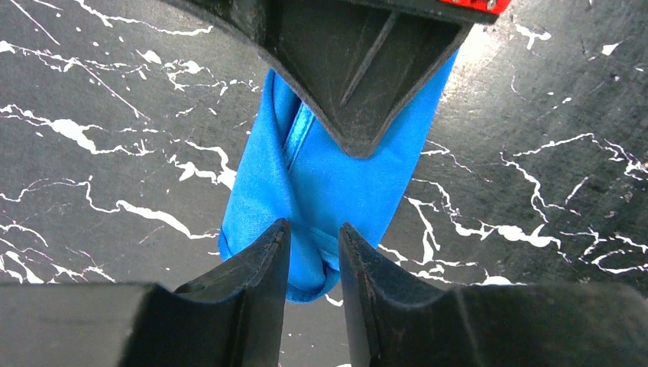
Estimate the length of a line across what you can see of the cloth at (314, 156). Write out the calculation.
Real span: about 8.1 cm
Endpoints: (251, 133), (405, 189)
Apparent span = sqrt((405 - 251)^2 + (189 - 133)^2) = 164 px
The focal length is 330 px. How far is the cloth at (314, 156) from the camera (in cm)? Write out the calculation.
Depth = focal length * real span / apparent span = 330 * 8.1 / 164 = 16.3 cm
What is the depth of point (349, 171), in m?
0.162
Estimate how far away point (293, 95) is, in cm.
15.4
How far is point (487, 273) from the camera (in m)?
0.193
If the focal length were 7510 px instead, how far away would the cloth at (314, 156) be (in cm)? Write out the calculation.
Depth = focal length * real span / apparent span = 7510 * 8.1 / 164 = 370.9 cm
